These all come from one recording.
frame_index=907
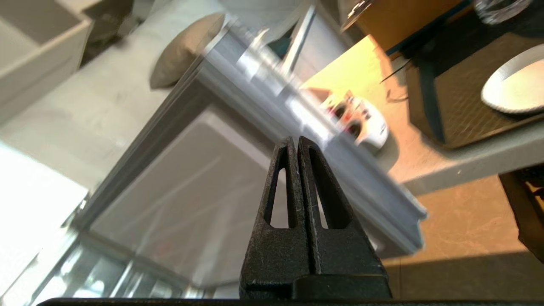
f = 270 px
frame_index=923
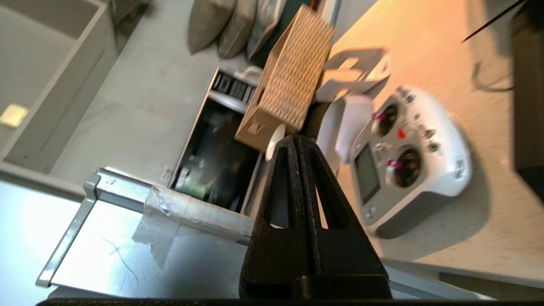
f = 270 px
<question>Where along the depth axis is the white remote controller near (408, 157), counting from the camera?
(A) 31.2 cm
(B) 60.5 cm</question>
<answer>A</answer>
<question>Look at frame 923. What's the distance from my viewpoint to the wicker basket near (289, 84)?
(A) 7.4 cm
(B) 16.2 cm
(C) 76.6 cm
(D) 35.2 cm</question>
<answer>C</answer>
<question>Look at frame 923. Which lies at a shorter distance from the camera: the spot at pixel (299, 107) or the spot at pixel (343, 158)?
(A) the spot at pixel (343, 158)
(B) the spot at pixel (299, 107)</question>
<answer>A</answer>
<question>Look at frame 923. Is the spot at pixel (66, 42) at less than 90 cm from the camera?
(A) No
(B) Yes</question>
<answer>A</answer>
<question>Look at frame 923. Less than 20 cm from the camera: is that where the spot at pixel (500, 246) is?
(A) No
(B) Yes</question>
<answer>A</answer>
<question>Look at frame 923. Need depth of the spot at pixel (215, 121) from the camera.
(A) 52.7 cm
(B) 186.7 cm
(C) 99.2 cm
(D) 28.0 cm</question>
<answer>C</answer>
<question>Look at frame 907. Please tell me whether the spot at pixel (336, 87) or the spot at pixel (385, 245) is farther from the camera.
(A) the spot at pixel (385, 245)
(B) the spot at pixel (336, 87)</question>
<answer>B</answer>
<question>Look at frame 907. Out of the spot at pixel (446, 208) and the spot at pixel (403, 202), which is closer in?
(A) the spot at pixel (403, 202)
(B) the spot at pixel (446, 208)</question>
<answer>A</answer>
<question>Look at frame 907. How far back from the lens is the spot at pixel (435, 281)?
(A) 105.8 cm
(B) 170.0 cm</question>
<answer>A</answer>
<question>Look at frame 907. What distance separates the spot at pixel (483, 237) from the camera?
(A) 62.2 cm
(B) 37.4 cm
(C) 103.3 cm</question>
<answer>C</answer>
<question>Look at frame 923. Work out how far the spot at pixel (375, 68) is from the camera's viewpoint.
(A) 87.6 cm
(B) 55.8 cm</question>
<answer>B</answer>
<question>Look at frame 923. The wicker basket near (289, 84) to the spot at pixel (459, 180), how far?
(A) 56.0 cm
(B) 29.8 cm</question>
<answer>A</answer>
